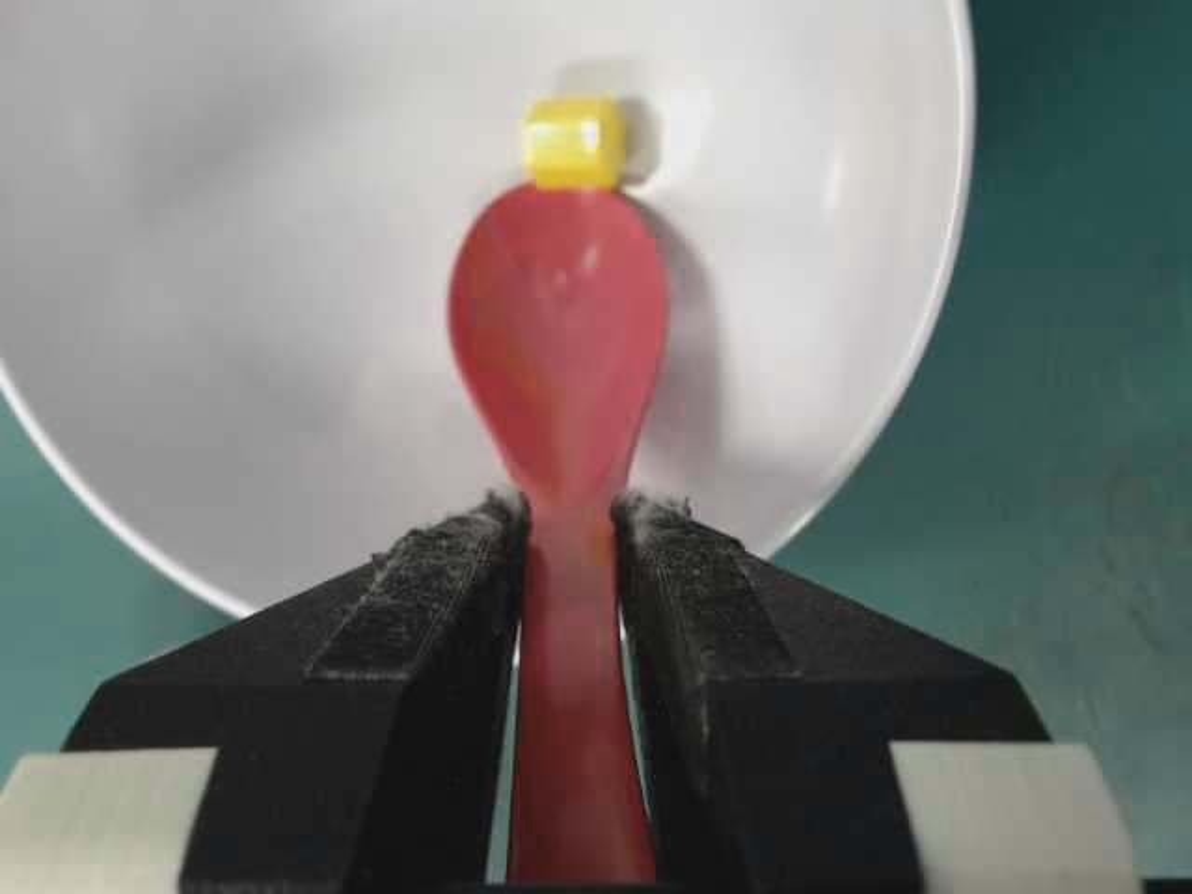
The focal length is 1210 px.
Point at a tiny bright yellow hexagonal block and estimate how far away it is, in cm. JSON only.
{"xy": [574, 140], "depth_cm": 20.6}
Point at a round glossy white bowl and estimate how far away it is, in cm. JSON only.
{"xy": [224, 280], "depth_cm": 21.6}
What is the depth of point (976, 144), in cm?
20.9
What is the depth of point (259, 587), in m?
0.19
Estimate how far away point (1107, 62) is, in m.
0.20
